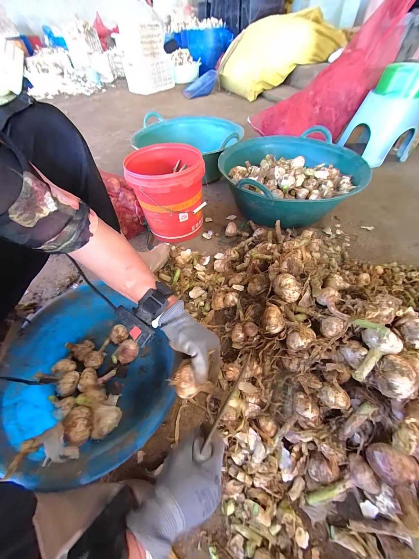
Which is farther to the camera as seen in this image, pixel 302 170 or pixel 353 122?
pixel 353 122

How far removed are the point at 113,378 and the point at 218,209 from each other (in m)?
0.762

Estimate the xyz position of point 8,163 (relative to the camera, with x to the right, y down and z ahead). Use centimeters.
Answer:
(-17.6, -10.1, 17.2)

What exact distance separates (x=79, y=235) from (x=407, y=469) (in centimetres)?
56.1

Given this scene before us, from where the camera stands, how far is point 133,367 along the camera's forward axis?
0.477 meters

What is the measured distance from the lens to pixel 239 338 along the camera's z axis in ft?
1.536

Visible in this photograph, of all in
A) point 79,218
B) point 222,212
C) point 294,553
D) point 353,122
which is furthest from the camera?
point 353,122

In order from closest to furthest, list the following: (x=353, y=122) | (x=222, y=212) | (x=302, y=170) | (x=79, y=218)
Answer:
(x=79, y=218)
(x=302, y=170)
(x=222, y=212)
(x=353, y=122)

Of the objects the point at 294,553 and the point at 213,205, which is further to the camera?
the point at 213,205

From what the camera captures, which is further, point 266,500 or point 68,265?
point 68,265

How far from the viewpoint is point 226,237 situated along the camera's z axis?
2.561 feet

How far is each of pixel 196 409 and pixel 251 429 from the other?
0.121 meters

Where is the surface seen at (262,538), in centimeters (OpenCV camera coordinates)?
(8.6, 42.2, 32.0)

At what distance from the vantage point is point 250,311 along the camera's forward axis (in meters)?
0.472

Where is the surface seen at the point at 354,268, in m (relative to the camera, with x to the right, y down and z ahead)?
(0.467, -0.036, 0.631)

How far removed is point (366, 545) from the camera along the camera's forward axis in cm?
30.8

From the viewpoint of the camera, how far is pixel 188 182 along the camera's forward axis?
23.51 inches

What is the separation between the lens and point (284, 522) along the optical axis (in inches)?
12.50

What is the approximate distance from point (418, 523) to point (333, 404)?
14.8cm

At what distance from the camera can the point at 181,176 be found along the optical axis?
574 mm

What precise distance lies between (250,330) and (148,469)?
33.1 centimetres

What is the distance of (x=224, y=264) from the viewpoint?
25.09 inches

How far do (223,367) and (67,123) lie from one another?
0.541 m
